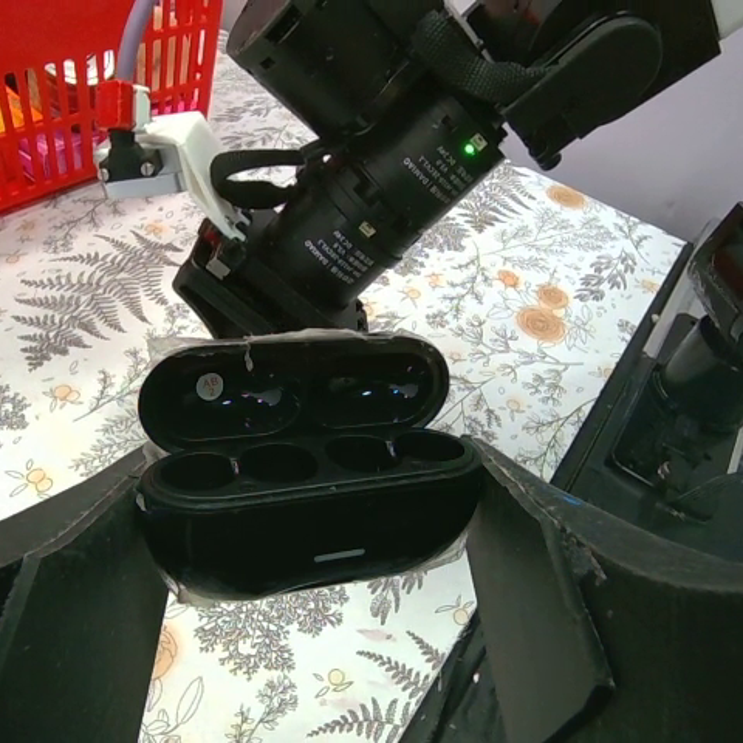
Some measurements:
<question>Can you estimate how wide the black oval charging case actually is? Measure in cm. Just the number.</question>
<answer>6.1</answer>
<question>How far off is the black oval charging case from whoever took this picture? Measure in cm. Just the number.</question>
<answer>11.3</answer>
